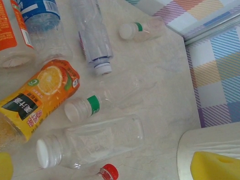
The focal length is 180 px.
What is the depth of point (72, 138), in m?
0.225
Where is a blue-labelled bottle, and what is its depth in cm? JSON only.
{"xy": [41, 11], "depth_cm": 26.7}
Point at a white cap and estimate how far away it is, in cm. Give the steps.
Location: (47, 152)
Endpoints: (45, 137), (52, 166)
Apparent size = √((52 - 45)² + (166 - 137)²) = 30 px
Actual size ≈ 3.8 cm
Distance = focal length × actual size / apparent size = 180 × 3.8 / 30 = 22.8 cm
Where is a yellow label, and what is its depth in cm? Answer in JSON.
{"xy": [25, 104], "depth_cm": 22.0}
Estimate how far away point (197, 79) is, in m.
0.736
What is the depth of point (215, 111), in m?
0.666
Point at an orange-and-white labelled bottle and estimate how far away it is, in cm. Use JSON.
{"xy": [2, 27], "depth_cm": 22.6}
